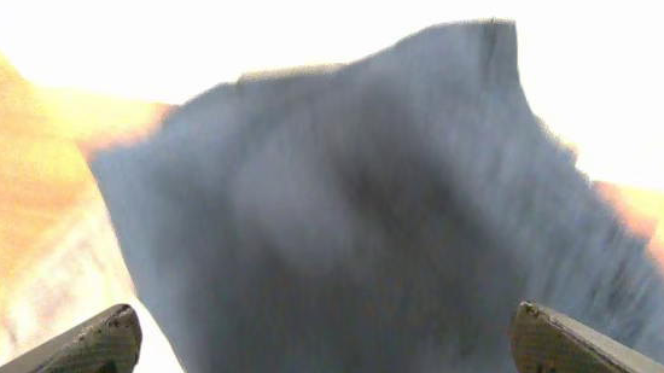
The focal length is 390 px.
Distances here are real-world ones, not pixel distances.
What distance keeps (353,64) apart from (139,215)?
0.509 feet

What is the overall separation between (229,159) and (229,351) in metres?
0.10

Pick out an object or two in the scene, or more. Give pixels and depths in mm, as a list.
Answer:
- navy cloth (348, 210): 217 mm

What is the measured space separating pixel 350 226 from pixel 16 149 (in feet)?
1.07

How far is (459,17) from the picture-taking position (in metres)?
0.23

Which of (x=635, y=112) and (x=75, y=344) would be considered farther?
(x=635, y=112)

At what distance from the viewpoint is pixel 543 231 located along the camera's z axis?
221mm

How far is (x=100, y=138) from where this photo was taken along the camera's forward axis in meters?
0.35

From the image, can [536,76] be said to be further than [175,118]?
Yes

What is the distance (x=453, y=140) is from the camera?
0.787 feet

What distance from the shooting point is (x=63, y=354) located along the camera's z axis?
6.6 cm

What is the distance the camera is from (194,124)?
0.698 ft

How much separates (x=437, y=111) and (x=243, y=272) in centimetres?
14.9

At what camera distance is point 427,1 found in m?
0.23

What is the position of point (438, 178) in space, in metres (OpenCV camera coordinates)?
(0.062, -0.005, 0.231)

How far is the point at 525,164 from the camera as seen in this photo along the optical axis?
241 millimetres

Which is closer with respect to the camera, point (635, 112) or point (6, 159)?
point (635, 112)

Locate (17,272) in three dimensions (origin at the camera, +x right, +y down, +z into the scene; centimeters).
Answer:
(-22.5, 6.1, 27.4)
